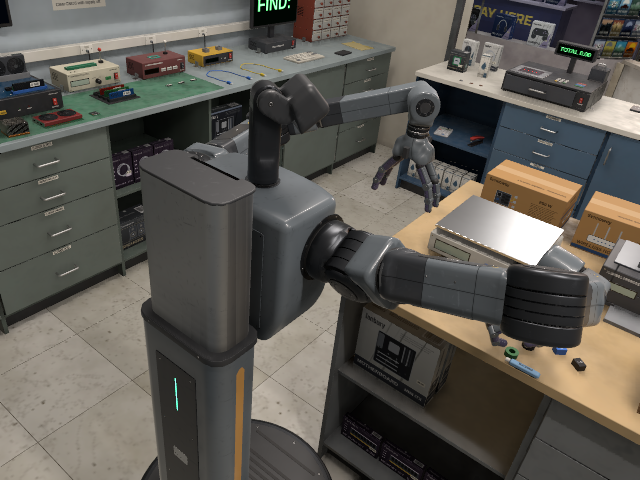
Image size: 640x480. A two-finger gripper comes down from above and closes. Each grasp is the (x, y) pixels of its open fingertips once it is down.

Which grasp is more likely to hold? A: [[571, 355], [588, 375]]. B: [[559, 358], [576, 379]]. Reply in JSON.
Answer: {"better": "A", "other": "misses"}

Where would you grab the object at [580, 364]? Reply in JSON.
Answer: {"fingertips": [[566, 359], [590, 371]]}

